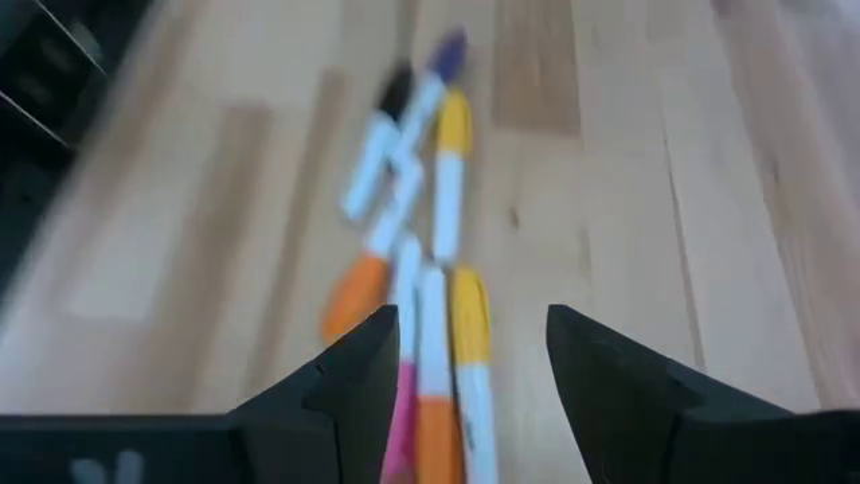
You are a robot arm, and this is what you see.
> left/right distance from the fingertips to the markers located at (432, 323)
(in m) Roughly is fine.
Looks like 0.01 metres to the left.
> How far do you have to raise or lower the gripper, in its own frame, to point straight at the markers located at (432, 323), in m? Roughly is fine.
0.03 metres down.
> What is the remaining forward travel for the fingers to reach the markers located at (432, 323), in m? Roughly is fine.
About 0.05 metres, forward only.
